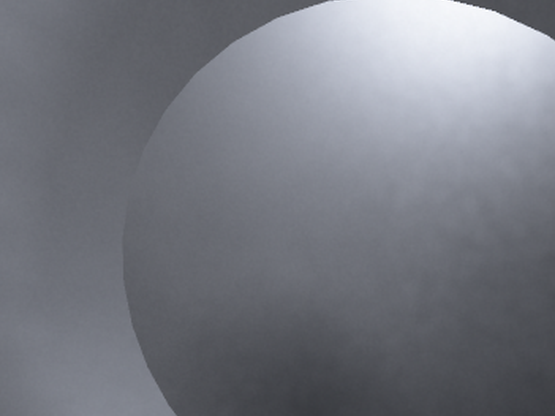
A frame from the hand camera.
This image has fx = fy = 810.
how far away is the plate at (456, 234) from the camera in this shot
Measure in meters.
In this image, the depth of the plate at (456, 234) is roughly 0.176m.
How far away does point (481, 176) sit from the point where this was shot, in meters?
The depth of point (481, 176) is 0.172m.
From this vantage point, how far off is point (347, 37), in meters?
The z-distance from the camera to point (347, 37) is 0.173m.
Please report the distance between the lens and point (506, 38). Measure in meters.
In camera coordinates, point (506, 38) has a depth of 0.164m.
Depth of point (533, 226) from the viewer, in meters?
The depth of point (533, 226) is 0.171m.
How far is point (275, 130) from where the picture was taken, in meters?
The camera is separated from point (275, 130) by 0.183m.
